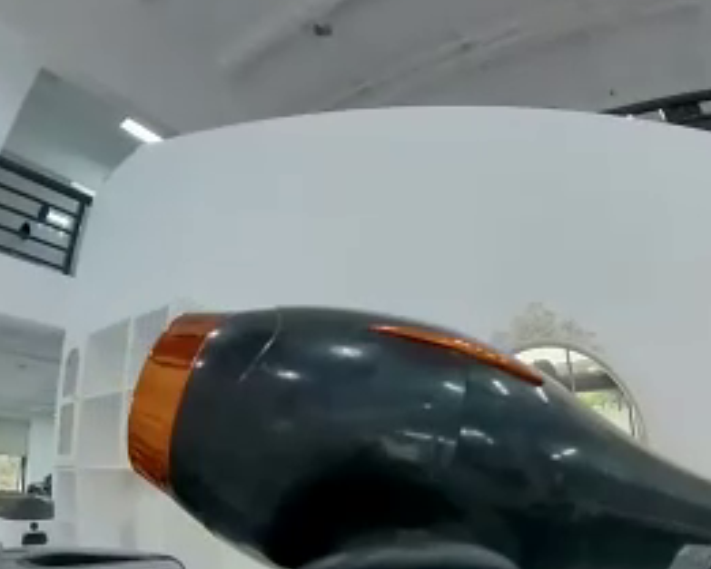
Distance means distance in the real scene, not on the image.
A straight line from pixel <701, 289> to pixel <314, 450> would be 108.8 cm long.
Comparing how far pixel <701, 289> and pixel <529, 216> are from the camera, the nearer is pixel <701, 289>.
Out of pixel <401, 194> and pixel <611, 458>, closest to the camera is pixel <611, 458>.
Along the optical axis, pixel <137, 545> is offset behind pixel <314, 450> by 120.0 cm.
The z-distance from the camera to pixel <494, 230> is 114.4 cm.
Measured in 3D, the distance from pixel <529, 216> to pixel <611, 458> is 112.2 cm.
